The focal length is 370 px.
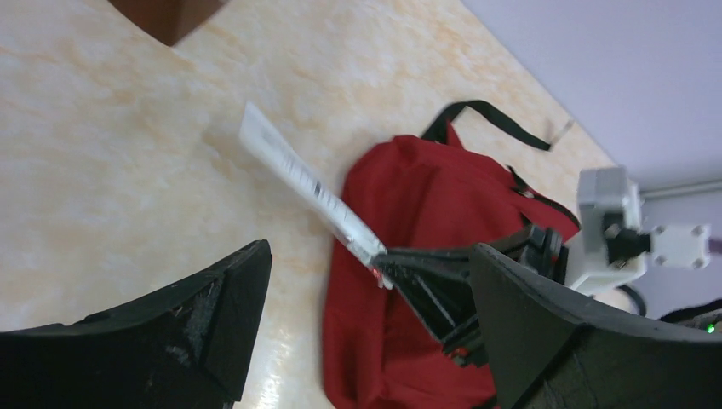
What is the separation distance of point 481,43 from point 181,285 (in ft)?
2.17

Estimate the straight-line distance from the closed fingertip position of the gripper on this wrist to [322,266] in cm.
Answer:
25.5

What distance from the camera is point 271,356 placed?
0.35 meters

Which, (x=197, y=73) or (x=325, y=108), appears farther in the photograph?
(x=325, y=108)

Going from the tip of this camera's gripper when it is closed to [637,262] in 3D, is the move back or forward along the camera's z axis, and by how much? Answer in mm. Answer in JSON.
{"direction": "forward", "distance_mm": 34}

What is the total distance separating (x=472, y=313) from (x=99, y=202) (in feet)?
0.98

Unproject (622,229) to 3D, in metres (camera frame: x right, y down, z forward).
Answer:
(0.128, 0.013, 0.182)

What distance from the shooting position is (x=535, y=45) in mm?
658

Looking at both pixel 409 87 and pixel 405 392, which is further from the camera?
pixel 409 87

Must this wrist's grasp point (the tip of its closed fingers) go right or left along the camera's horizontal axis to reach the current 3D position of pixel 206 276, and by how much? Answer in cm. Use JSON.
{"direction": "left", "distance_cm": 4.5}

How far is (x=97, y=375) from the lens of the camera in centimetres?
5.6

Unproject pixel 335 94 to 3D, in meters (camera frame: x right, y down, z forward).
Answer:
(-0.038, -0.131, 0.438)

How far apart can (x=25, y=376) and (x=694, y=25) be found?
79.0 cm

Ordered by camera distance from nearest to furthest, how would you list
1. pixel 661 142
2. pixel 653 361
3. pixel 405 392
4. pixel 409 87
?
pixel 653 361 < pixel 405 392 < pixel 409 87 < pixel 661 142

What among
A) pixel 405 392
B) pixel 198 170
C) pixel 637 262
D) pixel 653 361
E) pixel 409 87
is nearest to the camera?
pixel 653 361

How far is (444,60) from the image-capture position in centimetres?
56.6

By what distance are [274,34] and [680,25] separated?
60.4cm

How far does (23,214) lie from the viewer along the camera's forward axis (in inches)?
10.37

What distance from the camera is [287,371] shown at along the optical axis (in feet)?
1.17

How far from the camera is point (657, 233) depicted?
177mm

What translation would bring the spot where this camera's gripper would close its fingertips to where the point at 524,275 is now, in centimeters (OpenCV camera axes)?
(4.5, 0.1, -4.4)

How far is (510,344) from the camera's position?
10.5 cm

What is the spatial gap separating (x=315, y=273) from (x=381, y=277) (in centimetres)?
11.6

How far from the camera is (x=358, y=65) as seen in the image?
1.529 feet

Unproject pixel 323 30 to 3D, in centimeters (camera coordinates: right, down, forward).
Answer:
(-5.2, -21.1, 44.3)

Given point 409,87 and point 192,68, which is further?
point 409,87

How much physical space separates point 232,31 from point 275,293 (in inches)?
10.61
